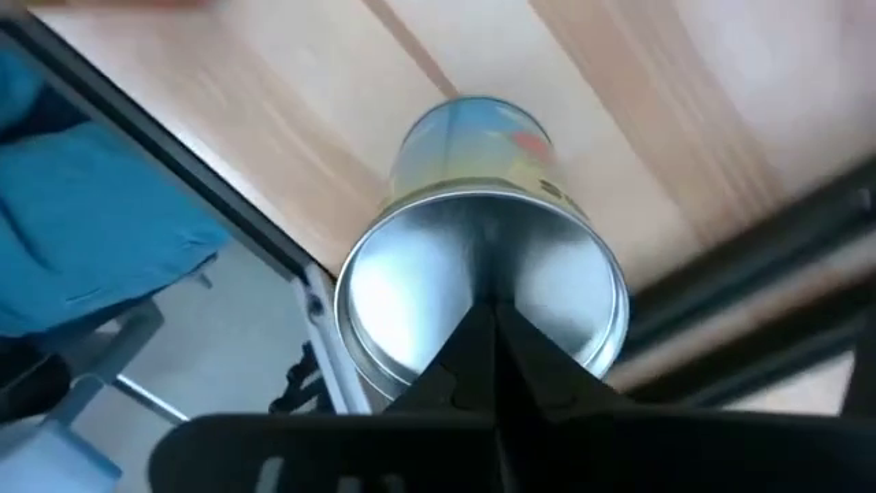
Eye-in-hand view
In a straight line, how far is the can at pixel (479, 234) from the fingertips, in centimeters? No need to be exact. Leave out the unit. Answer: 2
